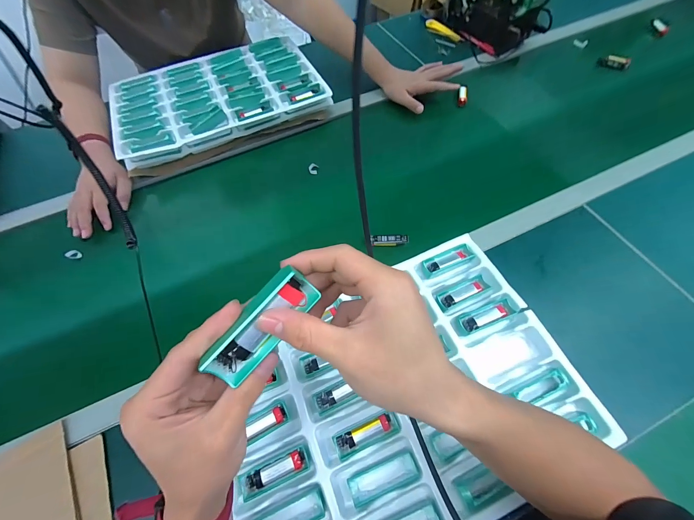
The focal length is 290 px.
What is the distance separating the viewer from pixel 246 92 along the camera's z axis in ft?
2.16

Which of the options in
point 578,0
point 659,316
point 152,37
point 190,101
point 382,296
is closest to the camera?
point 382,296

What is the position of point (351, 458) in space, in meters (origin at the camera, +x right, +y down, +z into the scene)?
(0.006, 0.234, 0.347)

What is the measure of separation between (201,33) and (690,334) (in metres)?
1.15

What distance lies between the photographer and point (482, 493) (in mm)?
314

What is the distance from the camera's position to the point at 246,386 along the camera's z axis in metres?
0.18

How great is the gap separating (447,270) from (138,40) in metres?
0.90

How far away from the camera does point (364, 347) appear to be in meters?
0.16

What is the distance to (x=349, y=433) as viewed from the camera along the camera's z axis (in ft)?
1.18

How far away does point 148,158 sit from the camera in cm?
58.7

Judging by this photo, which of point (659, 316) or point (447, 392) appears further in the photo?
point (659, 316)

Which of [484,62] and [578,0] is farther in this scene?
[578,0]

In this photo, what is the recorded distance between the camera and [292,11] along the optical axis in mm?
668

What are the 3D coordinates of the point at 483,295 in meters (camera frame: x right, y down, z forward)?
(0.200, 0.053, 0.433)

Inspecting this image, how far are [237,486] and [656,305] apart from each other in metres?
0.66

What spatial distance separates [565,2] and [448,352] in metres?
1.46

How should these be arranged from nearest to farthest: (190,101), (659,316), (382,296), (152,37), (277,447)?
1. (382,296)
2. (277,447)
3. (659,316)
4. (190,101)
5. (152,37)

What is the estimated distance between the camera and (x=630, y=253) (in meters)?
0.48

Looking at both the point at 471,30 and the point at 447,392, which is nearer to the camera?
the point at 447,392

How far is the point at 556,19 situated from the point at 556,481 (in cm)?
156.8

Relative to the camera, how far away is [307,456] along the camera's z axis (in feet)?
1.14

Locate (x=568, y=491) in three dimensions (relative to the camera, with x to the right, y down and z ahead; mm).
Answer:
(160, 167, 213)

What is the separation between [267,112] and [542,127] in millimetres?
597
